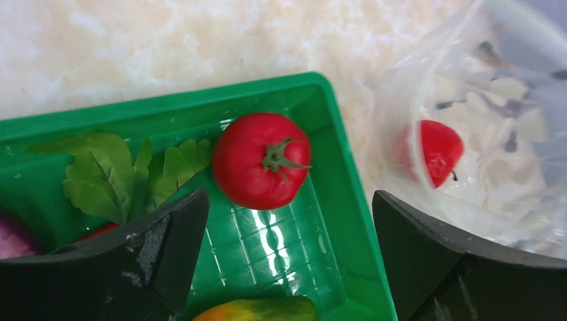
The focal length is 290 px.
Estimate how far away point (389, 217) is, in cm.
12.3
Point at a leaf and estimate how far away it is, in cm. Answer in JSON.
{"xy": [188, 157], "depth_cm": 23.6}
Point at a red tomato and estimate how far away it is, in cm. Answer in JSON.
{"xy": [263, 148], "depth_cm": 21.3}
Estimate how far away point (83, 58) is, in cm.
22.7
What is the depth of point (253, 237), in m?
0.269
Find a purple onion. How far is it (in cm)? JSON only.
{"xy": [18, 244], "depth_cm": 15.3}
